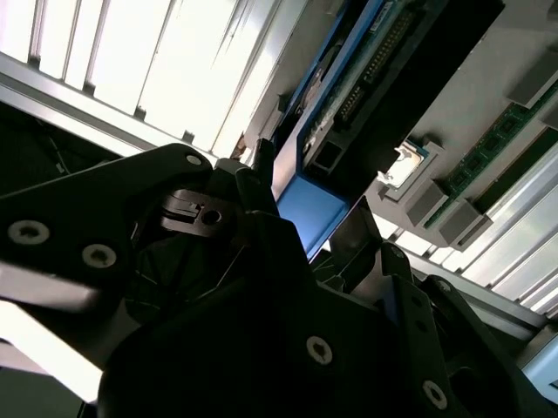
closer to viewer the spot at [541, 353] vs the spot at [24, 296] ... The spot at [24, 296]
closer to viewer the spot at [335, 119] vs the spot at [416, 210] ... The spot at [335, 119]
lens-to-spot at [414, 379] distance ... 0.068 m
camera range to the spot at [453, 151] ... 0.264 m
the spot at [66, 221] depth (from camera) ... 0.068 m
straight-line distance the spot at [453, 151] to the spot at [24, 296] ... 0.278 m
